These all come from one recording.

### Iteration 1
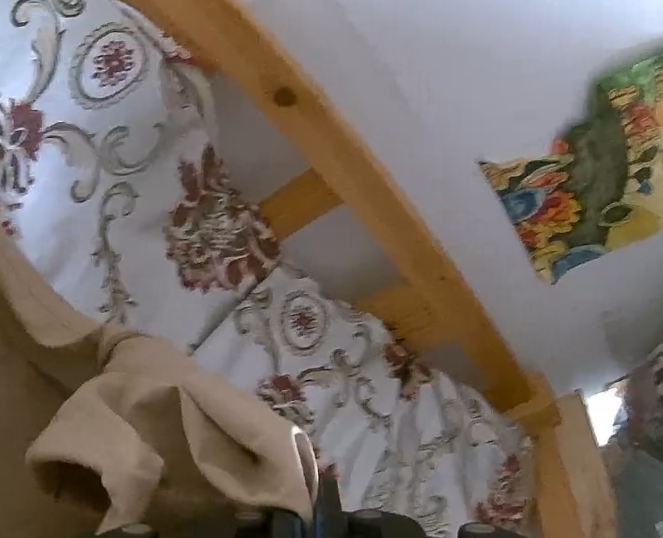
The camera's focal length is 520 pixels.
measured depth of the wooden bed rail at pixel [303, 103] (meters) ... 0.477

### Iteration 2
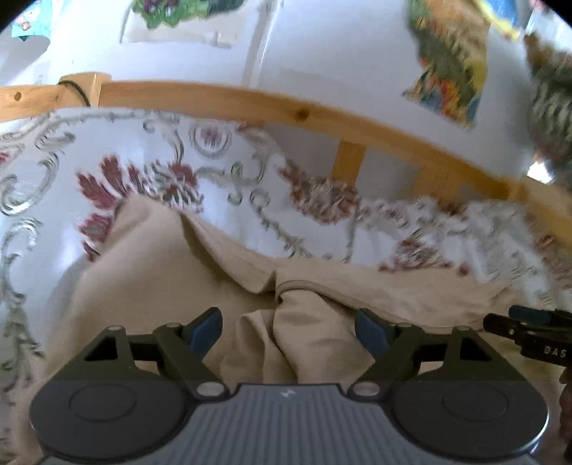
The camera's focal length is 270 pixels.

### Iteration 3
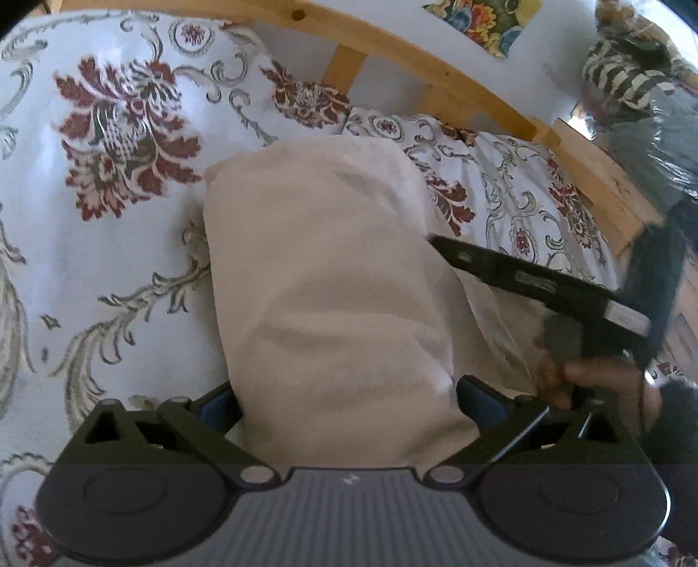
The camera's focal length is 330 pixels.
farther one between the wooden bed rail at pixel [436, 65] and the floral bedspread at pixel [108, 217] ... wooden bed rail
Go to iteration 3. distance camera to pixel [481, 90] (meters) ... 0.507
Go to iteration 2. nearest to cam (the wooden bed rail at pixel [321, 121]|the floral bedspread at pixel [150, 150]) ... floral bedspread
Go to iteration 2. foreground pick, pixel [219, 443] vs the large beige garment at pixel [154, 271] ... pixel [219, 443]
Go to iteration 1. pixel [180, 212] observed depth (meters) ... 0.456
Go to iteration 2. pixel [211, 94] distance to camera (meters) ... 0.380
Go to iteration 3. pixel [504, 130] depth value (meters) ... 0.592
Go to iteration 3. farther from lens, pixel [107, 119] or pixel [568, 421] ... pixel [107, 119]
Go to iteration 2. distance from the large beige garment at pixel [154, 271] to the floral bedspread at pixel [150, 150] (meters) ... 0.158
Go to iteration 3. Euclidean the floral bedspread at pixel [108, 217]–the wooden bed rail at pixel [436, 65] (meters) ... 0.557
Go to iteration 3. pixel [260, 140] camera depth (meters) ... 0.309
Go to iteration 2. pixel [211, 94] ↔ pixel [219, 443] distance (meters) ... 0.466
